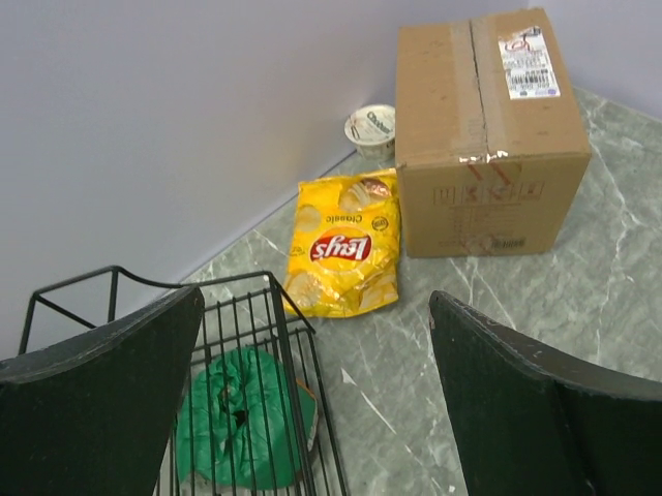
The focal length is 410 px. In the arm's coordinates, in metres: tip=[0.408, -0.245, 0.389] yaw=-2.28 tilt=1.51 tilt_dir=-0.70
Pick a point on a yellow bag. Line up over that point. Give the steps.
Yellow bag: at (345, 242)
Spot straight below the gripper: (395, 458)
Gap right in the picture ≈ -0.043 m
Gap up in the picture ≈ 0.271 m
Picture right, in the arm's axes = (cos(yaw), sin(yaw)) = (cos(-2.28), sin(-2.28)) = (-0.651, -0.759)
Picture up, in the arm's axes = (-sin(yaw), cos(yaw)) = (0.759, -0.651)
Move = gap right × picture right + gap up × picture up = -0.043 × (-0.651, -0.759) + 0.271 × (0.759, -0.651) = (0.234, -0.144) m
New position = tip + move = (0.408, -0.245) + (0.234, -0.144) = (0.642, -0.389) m
Distance to move = √(0.234² + (-0.144)²) = 0.275 m
Already lined up (within 0.02 m)? 0.275 ≥ 0.02, so no
